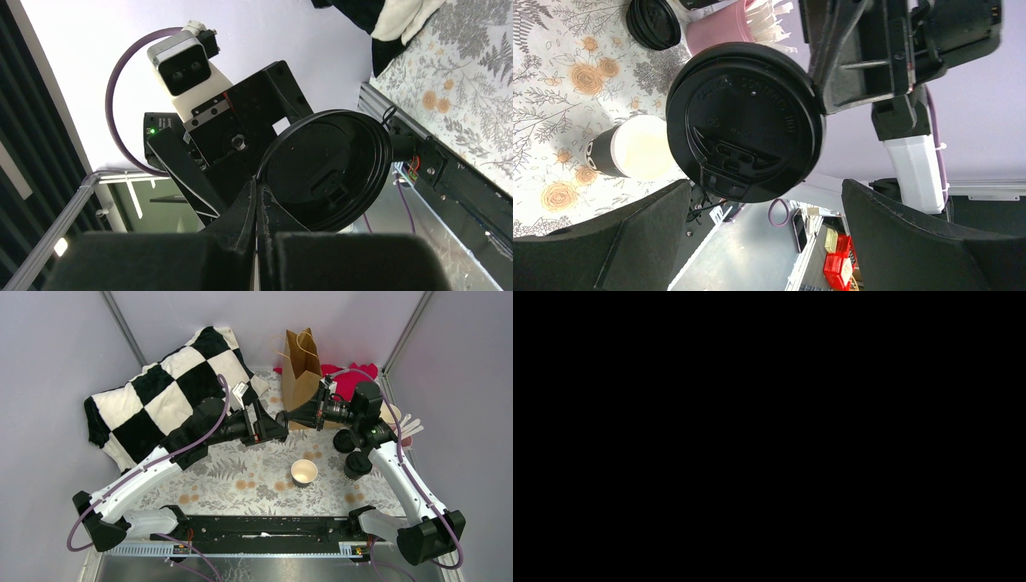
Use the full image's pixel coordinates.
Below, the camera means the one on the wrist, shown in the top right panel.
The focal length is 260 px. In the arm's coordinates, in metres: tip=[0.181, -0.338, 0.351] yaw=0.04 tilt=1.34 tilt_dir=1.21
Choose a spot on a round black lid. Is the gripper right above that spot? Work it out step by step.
Round black lid: at (746, 121)
Where the gripper would land: (767, 181)
Error right in the picture ≈ -0.029 m
Error up in the picture ≈ 0.026 m
Picture right, in the arm's axes = (cos(yaw), sin(yaw)) = (cos(0.04), sin(0.04)) = (0.999, 0.040)
Picture up, in the arm's axes = (-sin(yaw), cos(yaw)) = (-0.040, 0.999)
Move = error right × picture right + error up × picture up = -0.029 × (0.999, 0.040) + 0.026 × (-0.040, 0.999) = (-0.030, 0.025) m
Goal = tip + move = (0.181, -0.338) + (-0.030, 0.025) = (0.151, -0.313) m
Distance to move = √((-0.030)² + 0.025²) = 0.039 m
Lined up (within 0.02 m)? 0.039 ≥ 0.02, so no
